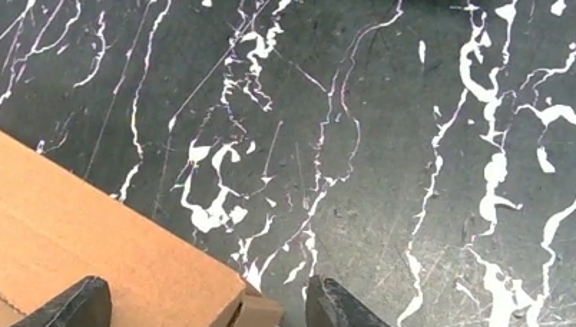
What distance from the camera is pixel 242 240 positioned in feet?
0.88

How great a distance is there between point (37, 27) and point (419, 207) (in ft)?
0.67

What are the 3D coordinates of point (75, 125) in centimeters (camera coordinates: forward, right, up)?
(29.2, -10.2, 1.8)

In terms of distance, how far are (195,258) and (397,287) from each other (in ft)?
0.37

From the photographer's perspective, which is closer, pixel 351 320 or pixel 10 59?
pixel 351 320

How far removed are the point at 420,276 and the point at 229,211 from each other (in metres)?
0.09

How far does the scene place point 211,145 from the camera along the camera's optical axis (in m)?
0.28

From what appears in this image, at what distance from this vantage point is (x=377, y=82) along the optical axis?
0.923ft

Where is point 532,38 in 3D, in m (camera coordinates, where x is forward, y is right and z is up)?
(0.279, 0.103, 0.053)

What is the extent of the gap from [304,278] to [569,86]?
0.448 feet

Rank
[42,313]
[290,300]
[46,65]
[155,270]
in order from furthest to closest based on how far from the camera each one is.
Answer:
[46,65]
[290,300]
[155,270]
[42,313]

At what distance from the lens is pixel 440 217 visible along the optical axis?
0.26 metres

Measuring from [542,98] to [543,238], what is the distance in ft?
0.20

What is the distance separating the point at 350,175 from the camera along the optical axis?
0.27 metres

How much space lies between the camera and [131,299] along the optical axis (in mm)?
155

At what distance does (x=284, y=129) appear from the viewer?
0.28 meters

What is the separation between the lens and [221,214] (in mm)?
274

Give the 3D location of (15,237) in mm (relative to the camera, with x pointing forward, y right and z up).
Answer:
(160, -73, -20)

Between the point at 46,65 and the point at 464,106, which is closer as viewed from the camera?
the point at 464,106

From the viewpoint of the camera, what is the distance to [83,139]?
0.29 metres

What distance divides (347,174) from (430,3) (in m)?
0.09

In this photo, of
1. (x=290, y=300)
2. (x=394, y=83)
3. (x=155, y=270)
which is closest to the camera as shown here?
(x=155, y=270)

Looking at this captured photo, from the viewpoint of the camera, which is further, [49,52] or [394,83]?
[49,52]
